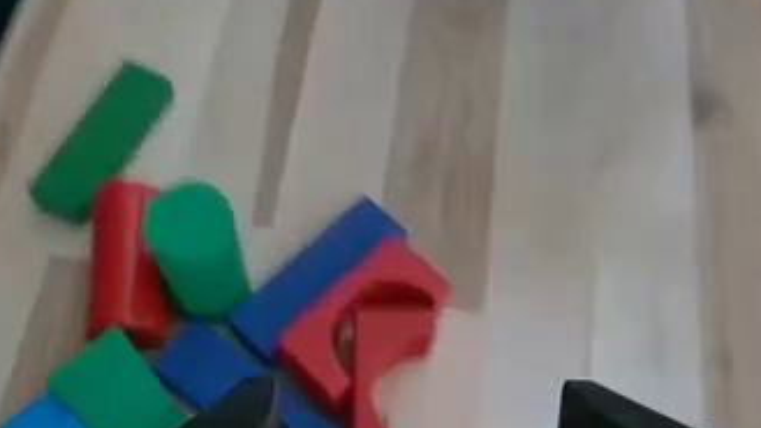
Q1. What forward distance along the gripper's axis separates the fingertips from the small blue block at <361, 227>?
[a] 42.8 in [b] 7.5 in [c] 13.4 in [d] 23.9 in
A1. b

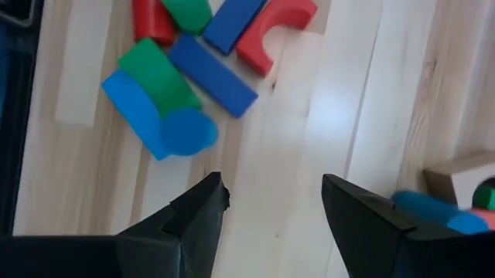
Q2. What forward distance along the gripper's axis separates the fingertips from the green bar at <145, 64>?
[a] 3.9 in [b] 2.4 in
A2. a

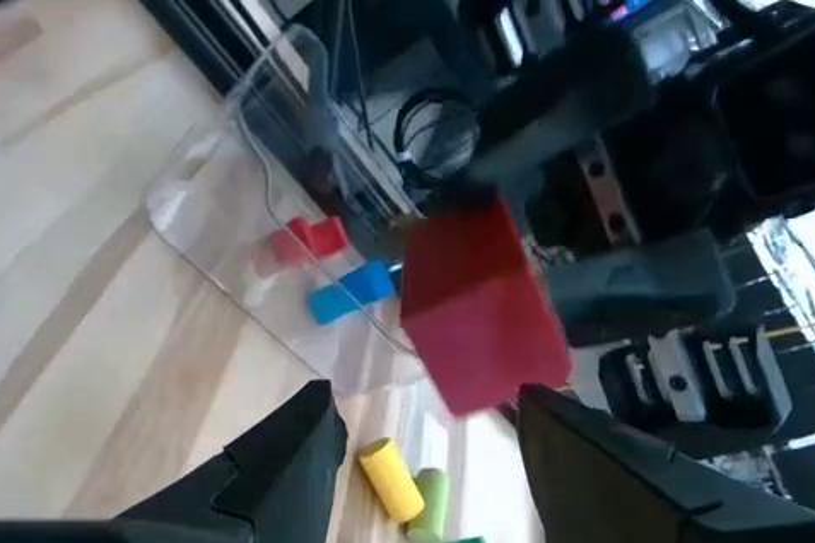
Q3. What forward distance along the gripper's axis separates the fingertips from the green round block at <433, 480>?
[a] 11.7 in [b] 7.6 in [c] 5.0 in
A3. a

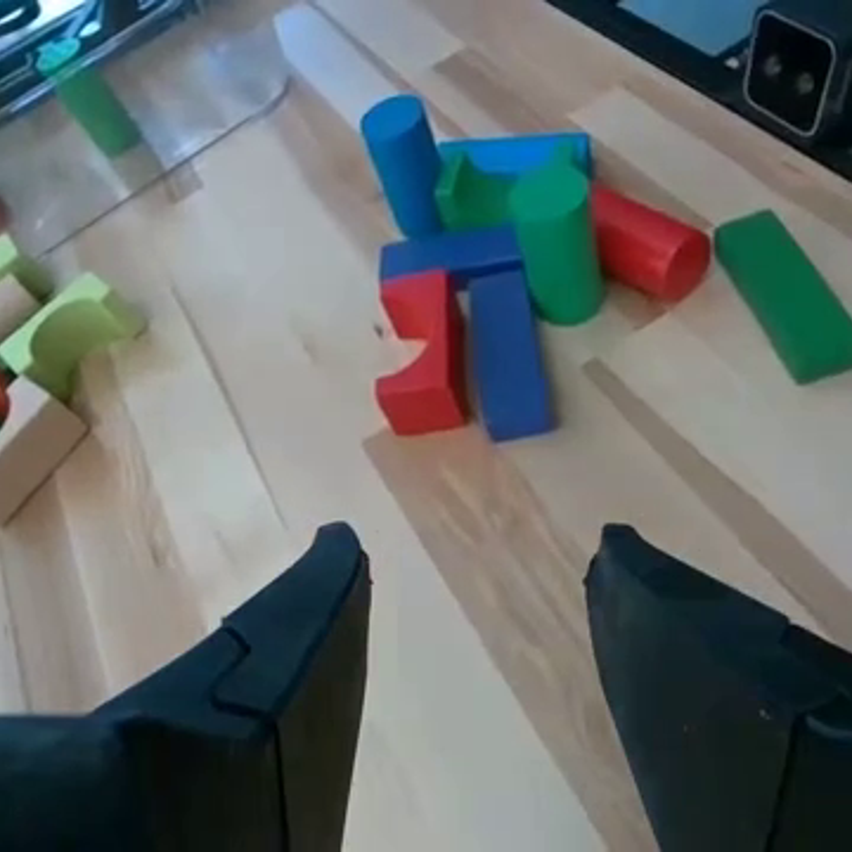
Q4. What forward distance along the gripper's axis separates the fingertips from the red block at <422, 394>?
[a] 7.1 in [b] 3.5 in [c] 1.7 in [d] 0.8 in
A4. a

